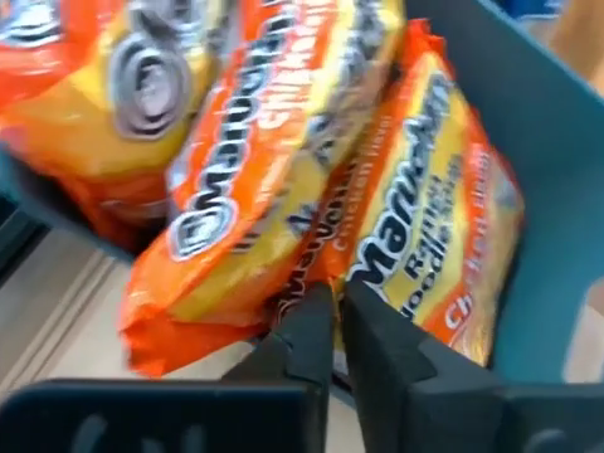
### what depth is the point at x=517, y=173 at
197 millimeters.

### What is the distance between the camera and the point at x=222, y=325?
94 millimeters.

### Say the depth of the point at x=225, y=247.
81 millimeters.

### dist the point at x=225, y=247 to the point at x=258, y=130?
26 millimeters.

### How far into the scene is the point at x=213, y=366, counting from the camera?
167 millimeters.

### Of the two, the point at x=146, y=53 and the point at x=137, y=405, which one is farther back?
The point at x=146, y=53.

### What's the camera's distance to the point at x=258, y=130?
88 millimeters.

